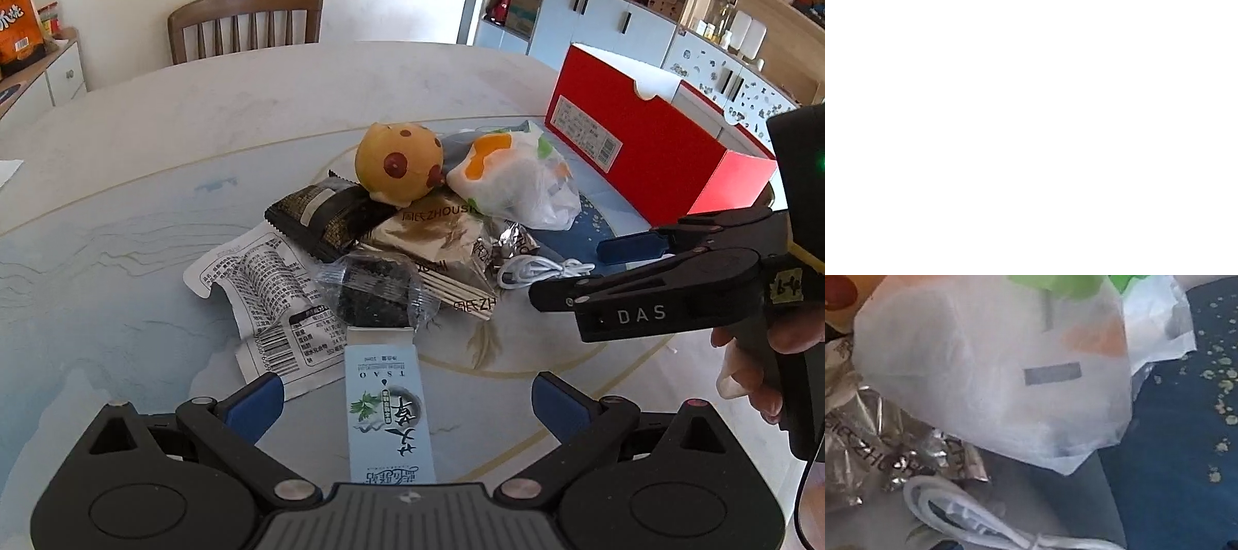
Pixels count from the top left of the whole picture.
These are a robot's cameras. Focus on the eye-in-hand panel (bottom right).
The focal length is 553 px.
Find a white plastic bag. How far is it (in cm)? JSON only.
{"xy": [998, 351], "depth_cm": 14.1}
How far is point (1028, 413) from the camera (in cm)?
14.3
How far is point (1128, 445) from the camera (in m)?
0.197
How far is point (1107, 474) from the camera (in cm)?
18.9
